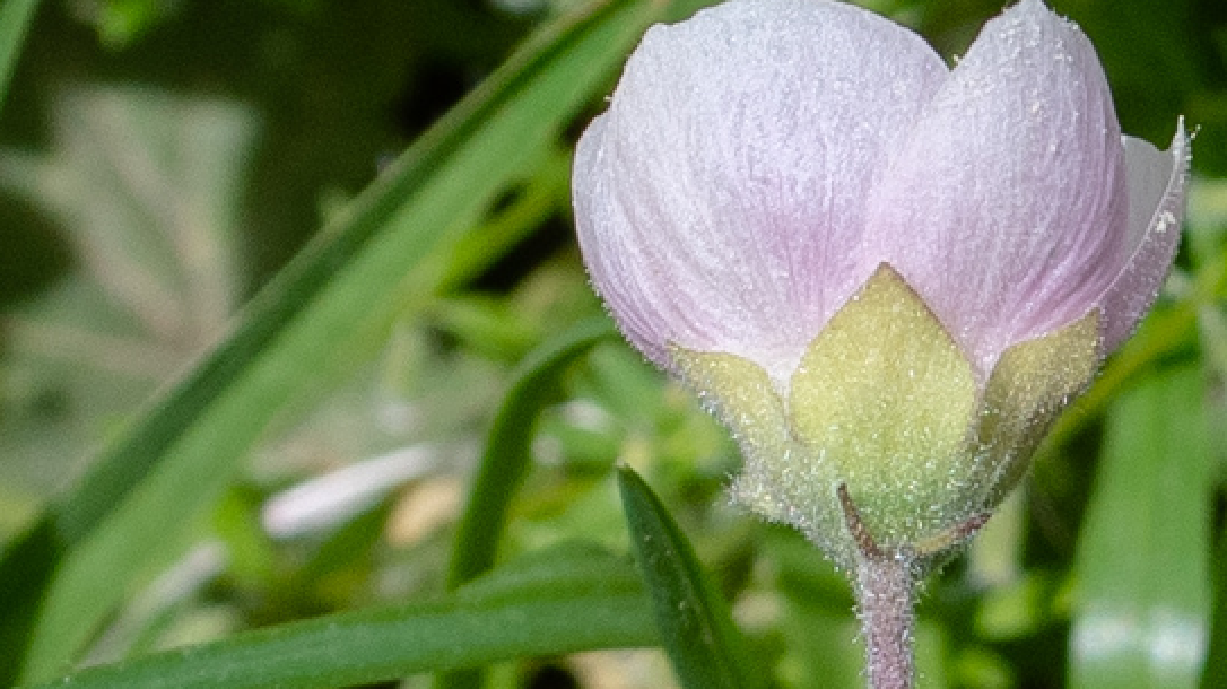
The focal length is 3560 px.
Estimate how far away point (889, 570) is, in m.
0.109
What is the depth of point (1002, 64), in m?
0.107
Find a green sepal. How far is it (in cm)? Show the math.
Pixel: (891, 421)
Opposite edges: (737, 439), (1090, 380)
Apparent size = √((1090 - 737)² + (439 - 380)²) = 358 px
Real size ≈ 1.1 cm
Distance from the camera = focal length · real size / apparent size = 3560 · 1.1 / 358 = 10.9 cm
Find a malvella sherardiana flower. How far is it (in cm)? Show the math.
Pixel: (875, 247)
Opposite edges: (581, 147), (1128, 333)
Apparent size = √((1128 - 581)² + (333 - 147)²) = 578 px
Real size ≈ 1.8 cm
Distance from the camera = focal length · real size / apparent size = 3560 · 1.8 / 578 = 11.1 cm
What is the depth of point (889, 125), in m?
0.108
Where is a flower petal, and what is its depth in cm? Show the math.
Pixel: (744, 175)
Opposite edges: (636, 342), (853, 12)
Apparent size = √((853 - 636)² + (342 - 12)²) = 395 px
Real size ≈ 1.2 cm
Distance from the camera = focal length · real size / apparent size = 3560 · 1.2 / 395 = 10.8 cm
